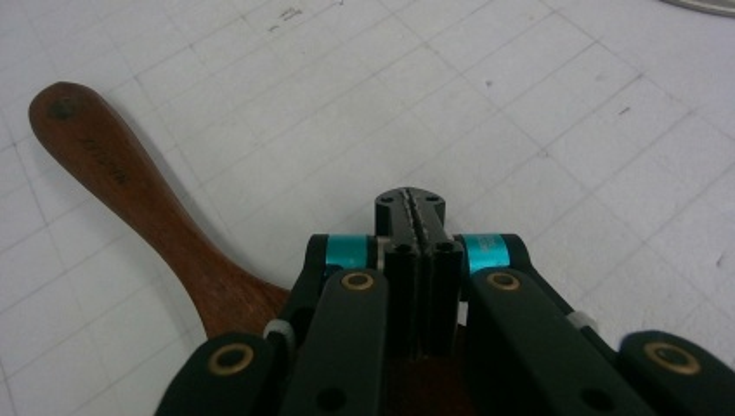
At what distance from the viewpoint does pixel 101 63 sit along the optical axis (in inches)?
5.82

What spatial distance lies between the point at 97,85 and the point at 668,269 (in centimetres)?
20.0

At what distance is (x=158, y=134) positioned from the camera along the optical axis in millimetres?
132

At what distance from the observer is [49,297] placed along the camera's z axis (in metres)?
0.112

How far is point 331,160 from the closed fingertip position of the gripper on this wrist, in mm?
32

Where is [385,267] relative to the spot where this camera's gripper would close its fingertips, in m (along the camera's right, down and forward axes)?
(-0.005, 0.005, -0.042)

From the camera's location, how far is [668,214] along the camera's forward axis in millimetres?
108

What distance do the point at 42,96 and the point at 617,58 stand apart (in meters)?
0.197

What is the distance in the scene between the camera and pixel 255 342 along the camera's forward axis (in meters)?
0.056

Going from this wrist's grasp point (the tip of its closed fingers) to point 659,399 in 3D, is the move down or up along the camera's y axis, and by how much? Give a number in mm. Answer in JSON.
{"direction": "down", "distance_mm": 17}

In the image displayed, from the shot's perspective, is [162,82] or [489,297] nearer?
[489,297]

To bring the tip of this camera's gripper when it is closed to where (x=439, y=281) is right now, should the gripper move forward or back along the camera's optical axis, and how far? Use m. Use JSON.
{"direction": "back", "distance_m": 0.041}

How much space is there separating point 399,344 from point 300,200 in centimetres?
6.0

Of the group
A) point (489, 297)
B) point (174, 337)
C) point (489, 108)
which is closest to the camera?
point (489, 297)

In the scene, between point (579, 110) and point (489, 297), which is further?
point (579, 110)

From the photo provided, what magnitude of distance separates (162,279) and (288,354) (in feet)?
0.230

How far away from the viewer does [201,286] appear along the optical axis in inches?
4.06

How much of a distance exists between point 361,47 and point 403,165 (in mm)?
53

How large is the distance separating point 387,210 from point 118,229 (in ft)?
0.294

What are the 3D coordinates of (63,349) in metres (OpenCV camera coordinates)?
(-0.086, 0.040, 0.106)

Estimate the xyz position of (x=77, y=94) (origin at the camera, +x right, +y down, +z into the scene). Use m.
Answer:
(-0.096, -0.037, 0.123)

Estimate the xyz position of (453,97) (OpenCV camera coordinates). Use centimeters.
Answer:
(3.0, -3.8, 12.9)

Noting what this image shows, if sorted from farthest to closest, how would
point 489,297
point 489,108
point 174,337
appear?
point 489,108, point 174,337, point 489,297

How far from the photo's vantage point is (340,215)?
0.115 metres

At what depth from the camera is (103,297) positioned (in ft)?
0.364

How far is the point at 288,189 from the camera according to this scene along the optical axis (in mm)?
120

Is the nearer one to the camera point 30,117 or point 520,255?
point 520,255
